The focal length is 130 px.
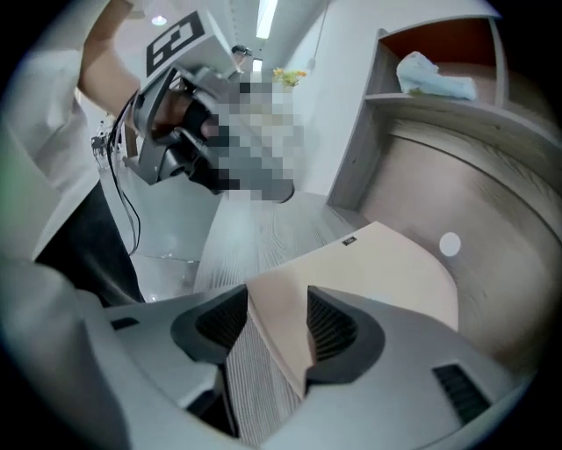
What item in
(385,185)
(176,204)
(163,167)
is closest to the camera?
(163,167)

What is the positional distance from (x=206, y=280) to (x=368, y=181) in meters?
0.513

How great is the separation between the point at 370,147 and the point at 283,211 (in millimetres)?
329

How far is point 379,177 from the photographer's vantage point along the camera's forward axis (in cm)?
34.9

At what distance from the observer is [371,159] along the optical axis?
34.5 cm

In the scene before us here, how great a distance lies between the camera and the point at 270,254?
0.729 ft

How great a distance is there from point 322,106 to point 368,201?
0.699 m

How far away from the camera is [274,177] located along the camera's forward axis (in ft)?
0.315

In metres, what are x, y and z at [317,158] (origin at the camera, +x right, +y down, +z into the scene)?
(0.228, -0.384, 0.742)

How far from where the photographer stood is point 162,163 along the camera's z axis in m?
0.093

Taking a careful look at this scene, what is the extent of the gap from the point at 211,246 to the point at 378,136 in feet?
1.705

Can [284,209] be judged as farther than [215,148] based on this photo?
Yes

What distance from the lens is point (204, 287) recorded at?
0.152 metres

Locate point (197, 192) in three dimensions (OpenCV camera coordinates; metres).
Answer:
(-0.334, -0.118, 0.480)

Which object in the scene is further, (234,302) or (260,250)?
(260,250)

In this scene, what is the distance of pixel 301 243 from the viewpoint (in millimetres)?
255

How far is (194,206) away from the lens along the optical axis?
1.685 ft
